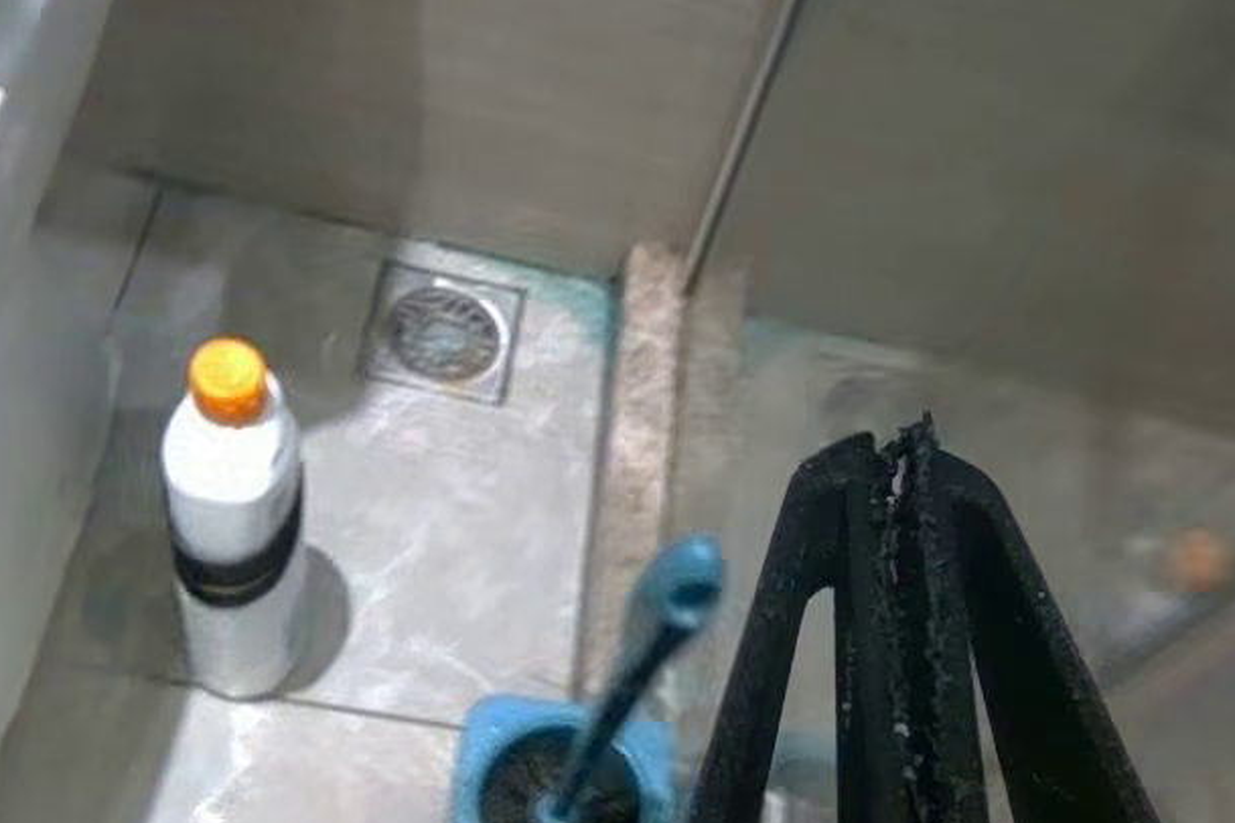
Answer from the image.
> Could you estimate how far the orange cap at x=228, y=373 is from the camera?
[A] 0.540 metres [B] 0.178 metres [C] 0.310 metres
[A] 0.540 metres
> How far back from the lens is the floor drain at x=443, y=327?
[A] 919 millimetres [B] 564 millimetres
[A] 919 millimetres
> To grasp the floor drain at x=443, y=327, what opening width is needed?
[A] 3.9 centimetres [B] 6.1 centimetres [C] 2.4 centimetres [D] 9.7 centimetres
[D] 9.7 centimetres
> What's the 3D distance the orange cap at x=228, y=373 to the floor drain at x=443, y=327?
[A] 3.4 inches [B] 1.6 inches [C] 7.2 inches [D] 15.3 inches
[D] 15.3 inches
